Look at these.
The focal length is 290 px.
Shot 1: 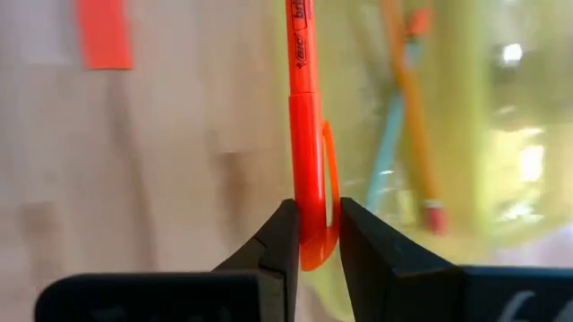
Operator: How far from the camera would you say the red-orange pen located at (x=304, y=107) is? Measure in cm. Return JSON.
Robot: {"estimate_cm": 9.6}
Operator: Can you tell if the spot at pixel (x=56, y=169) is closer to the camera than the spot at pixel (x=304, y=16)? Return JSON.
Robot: {"estimate": false}
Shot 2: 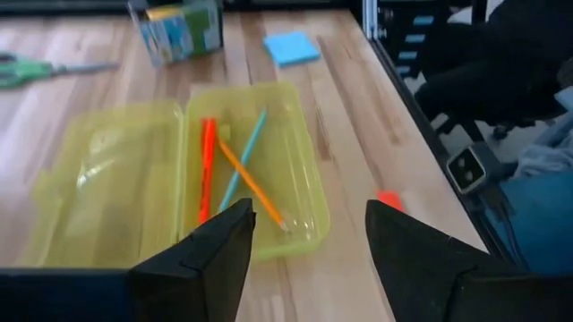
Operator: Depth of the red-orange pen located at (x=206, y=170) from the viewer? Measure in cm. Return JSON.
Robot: {"estimate_cm": 33.8}
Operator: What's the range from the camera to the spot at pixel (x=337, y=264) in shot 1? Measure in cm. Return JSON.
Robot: {"estimate_cm": 20.5}
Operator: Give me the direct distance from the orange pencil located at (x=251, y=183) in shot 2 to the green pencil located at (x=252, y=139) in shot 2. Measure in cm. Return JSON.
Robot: {"estimate_cm": 6.3}
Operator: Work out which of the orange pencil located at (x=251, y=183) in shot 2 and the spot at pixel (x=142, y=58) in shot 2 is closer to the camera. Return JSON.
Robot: {"estimate": "orange pencil located at (x=251, y=183) in shot 2"}
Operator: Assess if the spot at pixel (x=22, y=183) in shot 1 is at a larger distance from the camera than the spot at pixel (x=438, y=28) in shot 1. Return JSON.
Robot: {"estimate": false}
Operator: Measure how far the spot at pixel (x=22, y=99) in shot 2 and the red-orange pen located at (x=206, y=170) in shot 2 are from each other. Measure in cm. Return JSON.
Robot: {"estimate_cm": 29.1}
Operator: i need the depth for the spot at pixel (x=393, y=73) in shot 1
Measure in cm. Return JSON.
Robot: {"estimate_cm": 21.3}
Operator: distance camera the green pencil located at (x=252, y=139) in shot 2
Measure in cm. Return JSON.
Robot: {"estimate_cm": 36.4}
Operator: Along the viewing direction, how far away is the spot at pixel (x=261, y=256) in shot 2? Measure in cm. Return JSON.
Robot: {"estimate_cm": 27.5}
